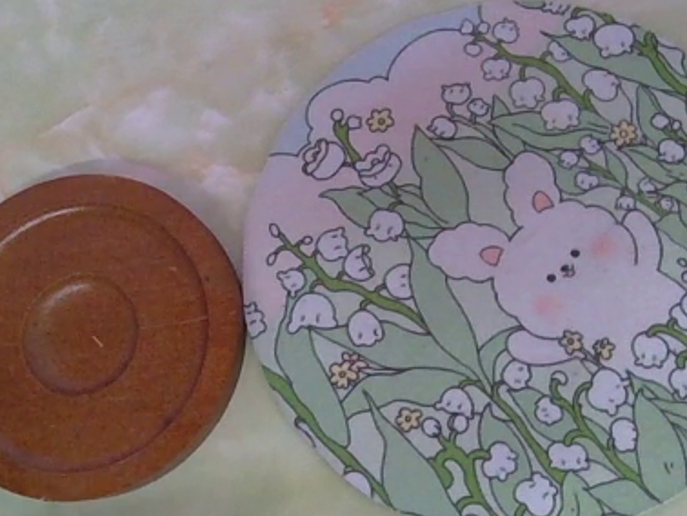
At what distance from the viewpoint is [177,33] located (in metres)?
0.269

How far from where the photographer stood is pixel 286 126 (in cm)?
25.2

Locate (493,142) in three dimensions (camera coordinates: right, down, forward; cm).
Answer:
(5.1, -3.9, 24.2)

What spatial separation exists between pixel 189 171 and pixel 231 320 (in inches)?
2.34

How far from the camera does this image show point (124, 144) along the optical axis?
0.850ft

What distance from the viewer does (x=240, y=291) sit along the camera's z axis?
0.237m

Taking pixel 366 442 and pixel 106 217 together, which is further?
pixel 106 217

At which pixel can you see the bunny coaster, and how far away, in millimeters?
(527, 262), 230 millimeters

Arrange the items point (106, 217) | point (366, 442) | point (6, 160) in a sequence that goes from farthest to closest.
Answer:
point (6, 160)
point (106, 217)
point (366, 442)

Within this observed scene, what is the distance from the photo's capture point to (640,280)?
0.224 m

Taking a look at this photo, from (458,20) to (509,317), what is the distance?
0.108 metres

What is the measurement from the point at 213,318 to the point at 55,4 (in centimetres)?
14.4

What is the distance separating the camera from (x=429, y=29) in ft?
0.839

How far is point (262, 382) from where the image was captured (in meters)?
0.231

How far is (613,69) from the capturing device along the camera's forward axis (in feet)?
0.800

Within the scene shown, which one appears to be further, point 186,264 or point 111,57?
point 111,57

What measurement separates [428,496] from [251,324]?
0.260 feet

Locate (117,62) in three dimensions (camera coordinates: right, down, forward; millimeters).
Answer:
(-84, -72, 268)
